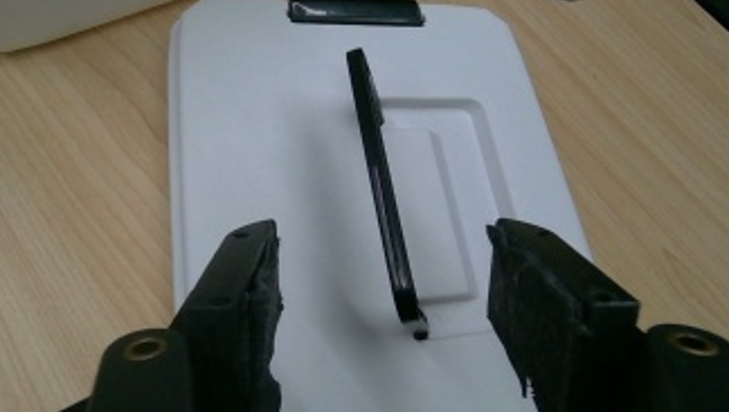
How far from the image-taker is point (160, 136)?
0.726ft

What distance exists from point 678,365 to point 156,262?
0.604 ft

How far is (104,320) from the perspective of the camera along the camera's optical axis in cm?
18.4

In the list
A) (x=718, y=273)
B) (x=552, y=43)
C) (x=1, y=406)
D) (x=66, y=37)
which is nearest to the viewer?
(x=1, y=406)

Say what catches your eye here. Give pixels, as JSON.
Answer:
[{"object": "raised black handle", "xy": [385, 190]}]

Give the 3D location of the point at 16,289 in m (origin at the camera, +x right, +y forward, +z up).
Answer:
(-0.134, 0.180, -0.032)

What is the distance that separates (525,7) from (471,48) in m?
0.092

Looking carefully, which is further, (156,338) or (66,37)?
(66,37)

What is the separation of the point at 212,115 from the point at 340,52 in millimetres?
70

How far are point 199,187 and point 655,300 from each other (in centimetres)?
22.8

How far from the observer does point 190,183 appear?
0.615 ft

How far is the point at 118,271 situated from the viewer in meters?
0.192

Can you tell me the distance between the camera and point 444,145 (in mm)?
230

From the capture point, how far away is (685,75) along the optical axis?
33.1cm

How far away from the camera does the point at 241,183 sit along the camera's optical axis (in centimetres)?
19.2

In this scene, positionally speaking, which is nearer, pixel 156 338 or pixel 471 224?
pixel 156 338

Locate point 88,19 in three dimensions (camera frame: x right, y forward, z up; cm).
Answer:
(-12.9, 22.5, 8.7)

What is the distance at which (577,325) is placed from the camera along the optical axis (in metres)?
0.072
